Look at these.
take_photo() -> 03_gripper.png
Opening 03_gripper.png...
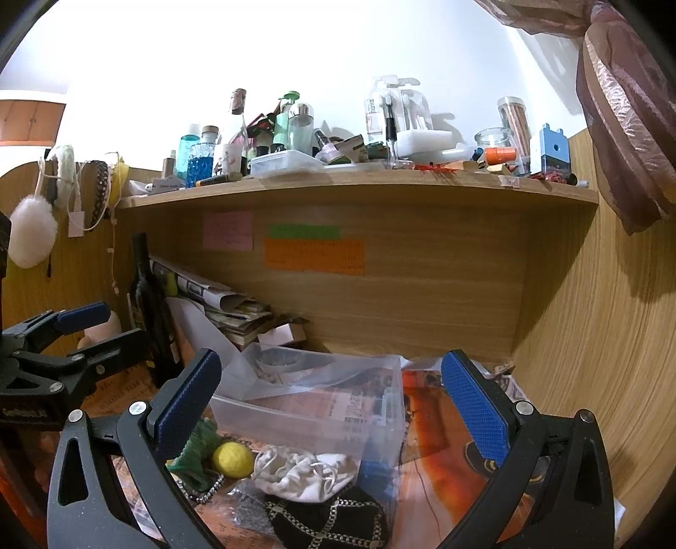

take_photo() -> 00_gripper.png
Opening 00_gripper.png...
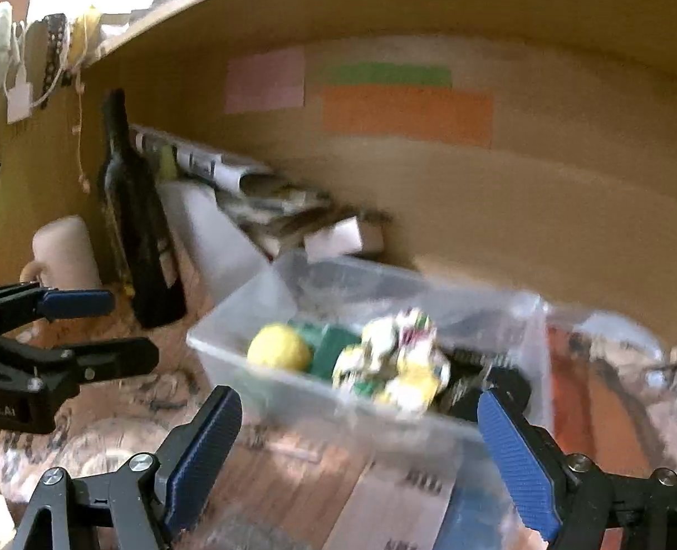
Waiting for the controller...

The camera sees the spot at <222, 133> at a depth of 49.4 cm.
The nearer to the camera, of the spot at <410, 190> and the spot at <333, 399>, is the spot at <333, 399>.
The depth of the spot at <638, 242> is 26.1 cm.
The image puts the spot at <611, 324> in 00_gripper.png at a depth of 30.3 cm.
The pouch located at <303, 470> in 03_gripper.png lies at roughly 20.2 cm from the camera.
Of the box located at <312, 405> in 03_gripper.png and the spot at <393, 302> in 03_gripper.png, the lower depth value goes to the box located at <312, 405> in 03_gripper.png.
